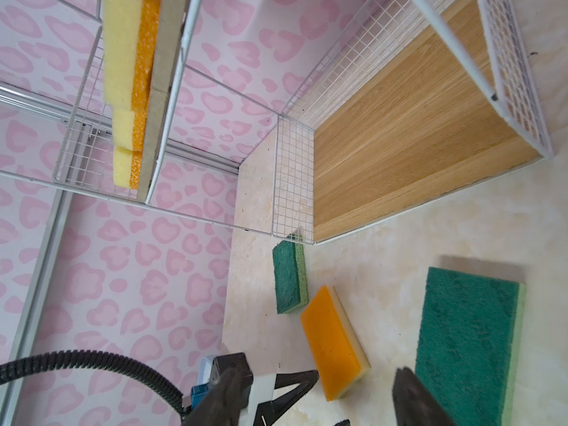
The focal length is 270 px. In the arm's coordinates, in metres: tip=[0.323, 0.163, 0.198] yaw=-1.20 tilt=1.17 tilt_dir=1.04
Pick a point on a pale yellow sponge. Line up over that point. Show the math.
Pale yellow sponge: pixel (115, 27)
Where the gripper would land: (518, 356)
Error right in the picture ~ -0.038 m
Error up in the picture ~ 0.142 m
Picture right, in the arm's axes = (cos(yaw), sin(yaw)) = (cos(-1.20), sin(-1.20)) = (0.362, -0.932)
Picture up, in the arm's axes = (-sin(yaw), cos(yaw)) = (0.932, 0.362)
Move = error right * picture right + error up * picture up = -0.038 * (0.362, -0.932) + 0.142 * (0.932, 0.362) = (0.119, 0.087) m
Goal = tip + move = (0.323, 0.163) + (0.119, 0.087) = (0.442, 0.250) m
Length of the move = sqrt(0.119**2 + 0.087**2) = 0.147 m
Lined up before moving (within 0.02 m)? 0.147 >= 0.02, so no
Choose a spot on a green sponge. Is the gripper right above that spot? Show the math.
Green sponge: pixel (473, 306)
Where the gripper would land: (518, 356)
Error right in the picture ~ -0.021 m
Error up in the picture ~ 0.033 m
Picture right, in the arm's axes = (cos(yaw), sin(yaw)) = (cos(-1.20), sin(-1.20)) = (0.362, -0.932)
Picture up, in the arm's axes = (-sin(yaw), cos(yaw)) = (0.932, 0.362)
Move = error right * picture right + error up * picture up = -0.021 * (0.362, -0.932) + 0.033 * (0.932, 0.362) = (0.023, 0.032) m
Goal = tip + move = (0.323, 0.163) + (0.023, 0.032) = (0.346, 0.195) m
Length of the move = sqrt(0.023**2 + 0.032**2) = 0.039 m
Lined up (within 0.02 m)? 0.039 >= 0.02, so no
